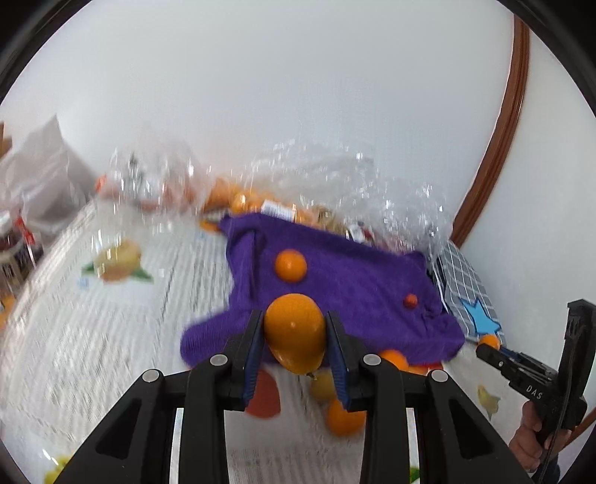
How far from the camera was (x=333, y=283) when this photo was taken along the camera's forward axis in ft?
1.03

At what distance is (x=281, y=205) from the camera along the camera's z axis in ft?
1.28

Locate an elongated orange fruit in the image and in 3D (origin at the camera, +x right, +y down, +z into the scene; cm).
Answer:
(295, 331), at (0.0, 3.4, 10.2)

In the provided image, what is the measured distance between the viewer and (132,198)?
22.6 cm

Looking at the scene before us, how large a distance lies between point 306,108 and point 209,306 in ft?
1.31

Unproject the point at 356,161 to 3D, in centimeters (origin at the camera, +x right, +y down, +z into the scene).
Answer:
(13.5, -21.2, 46.0)

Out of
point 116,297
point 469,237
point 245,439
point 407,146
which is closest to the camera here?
point 245,439

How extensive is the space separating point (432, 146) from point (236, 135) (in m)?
0.50

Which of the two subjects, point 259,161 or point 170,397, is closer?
point 170,397

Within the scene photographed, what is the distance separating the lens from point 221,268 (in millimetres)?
265

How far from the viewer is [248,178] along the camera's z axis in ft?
1.24

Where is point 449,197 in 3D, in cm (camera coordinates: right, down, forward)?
(49.7, -19.7, 59.6)

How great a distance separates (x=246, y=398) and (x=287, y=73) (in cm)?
47.8

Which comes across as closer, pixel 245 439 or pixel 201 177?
pixel 245 439

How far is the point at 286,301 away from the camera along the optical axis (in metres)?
0.11

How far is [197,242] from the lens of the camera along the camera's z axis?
283mm

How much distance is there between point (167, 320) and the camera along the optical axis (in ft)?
0.59

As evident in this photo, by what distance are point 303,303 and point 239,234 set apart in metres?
0.18
